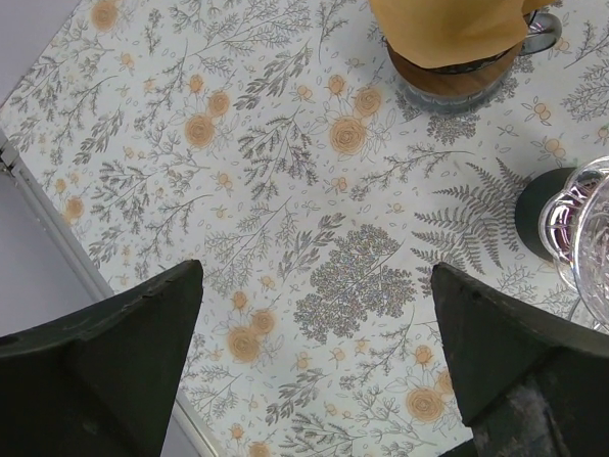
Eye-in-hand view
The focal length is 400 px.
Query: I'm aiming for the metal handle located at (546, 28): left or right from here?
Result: Right.
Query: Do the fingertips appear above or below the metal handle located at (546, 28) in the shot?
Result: Below.
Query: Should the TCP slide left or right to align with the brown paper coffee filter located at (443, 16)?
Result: Right.
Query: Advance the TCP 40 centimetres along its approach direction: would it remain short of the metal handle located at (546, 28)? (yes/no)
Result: No.
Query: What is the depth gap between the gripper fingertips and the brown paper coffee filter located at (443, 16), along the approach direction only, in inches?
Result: 7.9 inches.
